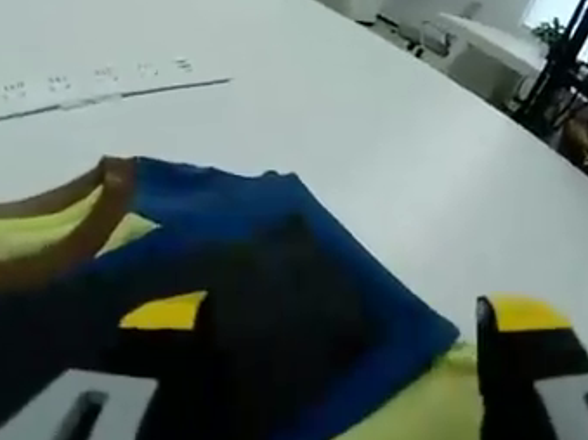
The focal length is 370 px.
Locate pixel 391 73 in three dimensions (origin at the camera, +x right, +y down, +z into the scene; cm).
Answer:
(14.4, -21.7, 50.1)

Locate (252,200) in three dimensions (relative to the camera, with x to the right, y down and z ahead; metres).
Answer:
(-0.025, -0.012, 0.222)

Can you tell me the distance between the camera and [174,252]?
0.180 meters

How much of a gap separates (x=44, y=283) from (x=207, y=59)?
0.293 meters

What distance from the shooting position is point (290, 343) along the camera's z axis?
6.41 inches

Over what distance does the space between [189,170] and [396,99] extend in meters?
0.310

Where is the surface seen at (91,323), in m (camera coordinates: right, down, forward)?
(-0.090, 0.049, 0.140)

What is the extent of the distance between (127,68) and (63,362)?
267mm

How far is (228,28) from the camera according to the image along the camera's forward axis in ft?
1.427

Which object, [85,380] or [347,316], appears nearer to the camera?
[85,380]

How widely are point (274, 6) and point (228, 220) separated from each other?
54.8cm

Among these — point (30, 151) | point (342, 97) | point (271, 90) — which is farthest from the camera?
point (342, 97)

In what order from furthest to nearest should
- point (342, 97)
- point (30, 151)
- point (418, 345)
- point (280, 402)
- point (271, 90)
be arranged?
point (342, 97), point (271, 90), point (30, 151), point (418, 345), point (280, 402)

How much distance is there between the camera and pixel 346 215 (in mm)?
248

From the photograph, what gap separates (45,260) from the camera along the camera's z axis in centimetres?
14.8

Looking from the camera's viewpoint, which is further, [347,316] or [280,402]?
[347,316]

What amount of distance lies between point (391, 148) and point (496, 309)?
0.857 ft

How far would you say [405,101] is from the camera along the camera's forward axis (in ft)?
1.432

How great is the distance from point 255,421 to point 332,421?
3.2 centimetres

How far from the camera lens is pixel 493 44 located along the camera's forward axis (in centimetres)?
160.6

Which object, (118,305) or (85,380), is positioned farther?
(118,305)

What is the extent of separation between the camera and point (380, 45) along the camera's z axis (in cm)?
61.0

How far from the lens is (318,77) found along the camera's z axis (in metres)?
0.404
